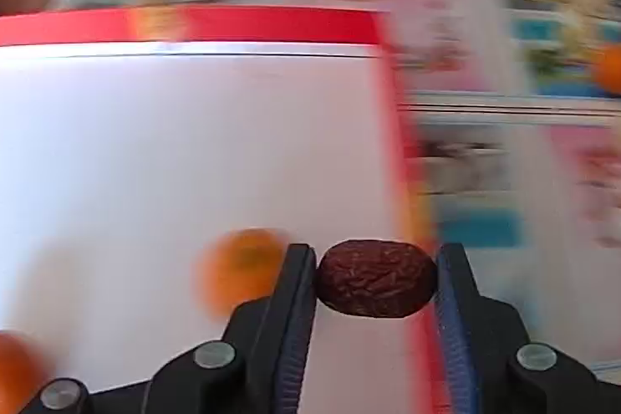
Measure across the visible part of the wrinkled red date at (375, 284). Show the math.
Real size: about 1.8 cm
Edge pixels: (374, 319), (378, 239)
Apparent size = sqrt((378 - 374)^2 + (319 - 239)^2) = 80 px
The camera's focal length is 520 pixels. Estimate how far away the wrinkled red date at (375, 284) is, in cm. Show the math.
Depth = focal length * real size / apparent size = 520 * 1.8 / 80 = 11.7 cm
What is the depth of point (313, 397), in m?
0.15
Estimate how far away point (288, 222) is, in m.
0.20
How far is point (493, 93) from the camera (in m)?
0.26
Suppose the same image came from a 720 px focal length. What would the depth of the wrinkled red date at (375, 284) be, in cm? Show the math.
Depth = focal length * real size / apparent size = 720 * 1.8 / 80 = 16.2 cm
